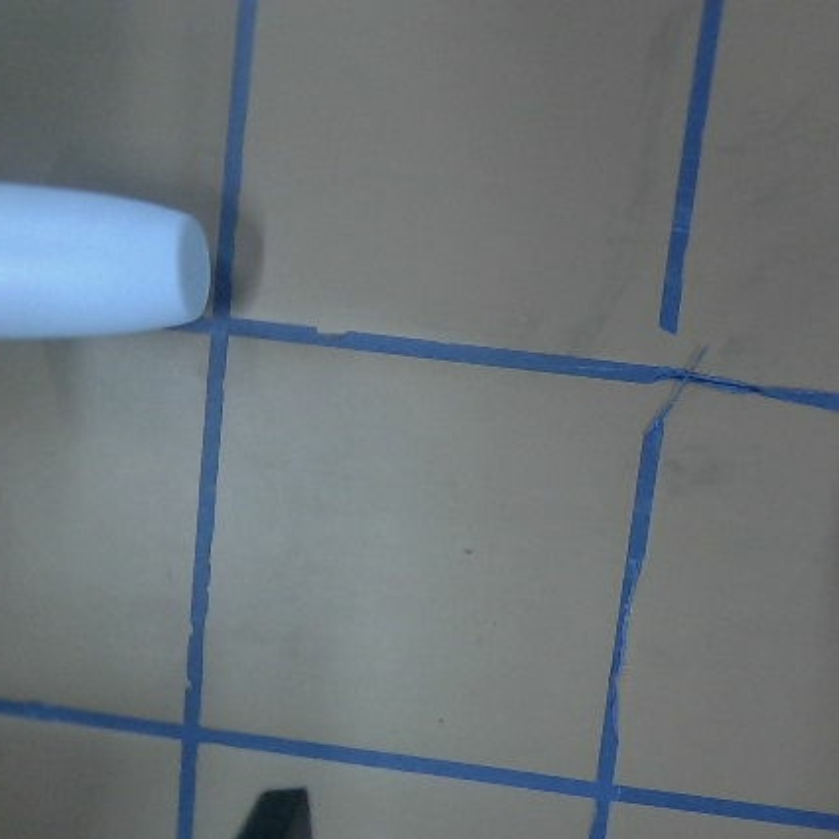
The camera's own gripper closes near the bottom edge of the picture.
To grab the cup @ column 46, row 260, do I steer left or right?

Left.

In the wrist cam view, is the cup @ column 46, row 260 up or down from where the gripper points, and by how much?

128 mm up.

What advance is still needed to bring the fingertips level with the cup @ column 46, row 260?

299 mm.

